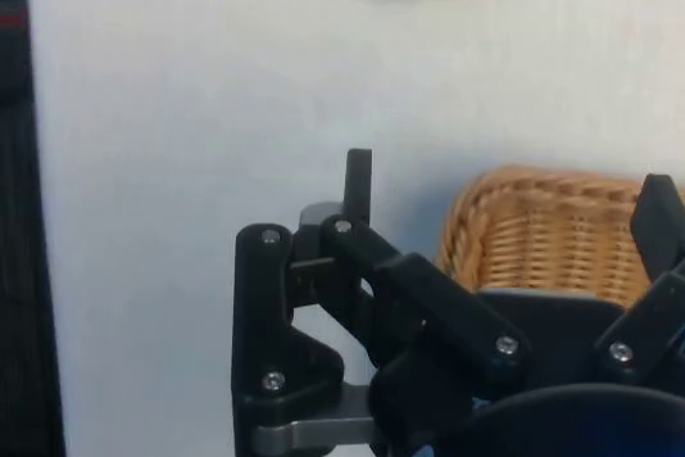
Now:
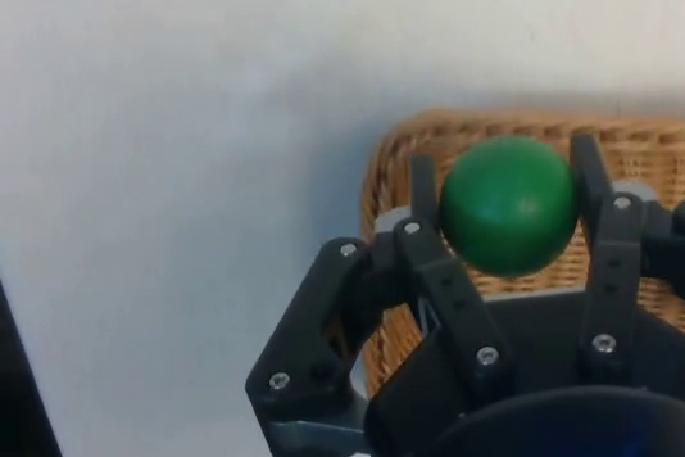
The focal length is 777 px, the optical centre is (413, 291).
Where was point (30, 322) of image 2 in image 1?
[73, 347]
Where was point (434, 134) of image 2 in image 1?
[513, 188]
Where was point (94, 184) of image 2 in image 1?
[171, 215]
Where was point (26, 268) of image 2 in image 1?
[84, 291]
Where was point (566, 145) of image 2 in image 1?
[626, 210]
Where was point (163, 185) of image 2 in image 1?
[236, 222]
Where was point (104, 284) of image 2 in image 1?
[157, 314]
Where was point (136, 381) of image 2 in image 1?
[165, 417]
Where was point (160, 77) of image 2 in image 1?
[256, 122]
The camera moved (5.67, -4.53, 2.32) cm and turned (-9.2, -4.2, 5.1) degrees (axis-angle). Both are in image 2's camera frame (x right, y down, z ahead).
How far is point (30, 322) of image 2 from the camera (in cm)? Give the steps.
Match in image 1: (73, 347)
Lens distortion: small
Without the rotation = (73, 347) rotated by (9.2, 4.2, -5.1) degrees = (140, 249)
Disparity in x = 140 − 30 = 110 px
Pixels from centre = 140 − 413 = -273 px
Depth = (focal length × move right − pixels from centre × move ahead) ÷ disparity = (777 × 5.67 − (-273) × 2.32) ÷ 110 = (4405.59 − (-633.36)) ÷ 110 = 5038.95 ÷ 110 = 45.8 cm
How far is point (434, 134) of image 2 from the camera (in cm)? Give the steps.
Match in image 1: (513, 188)
Lens distortion: small
Without the rotation = (513, 188) rotated by (9.2, 4.2, -5.1) degrees = (561, 43)
Disparity in x = 561 − 434 = 127 px
Pixels from centre = 561 − 413 = 148 px
Depth = (focal length × move right − pixels from centre × move ahead) ÷ disparity = (777 × 5.67 − 148 × 2.32) ÷ 127 = (4405.59 − 343.36) ÷ 127 = 4062.23 ÷ 127 = 32.0 cm
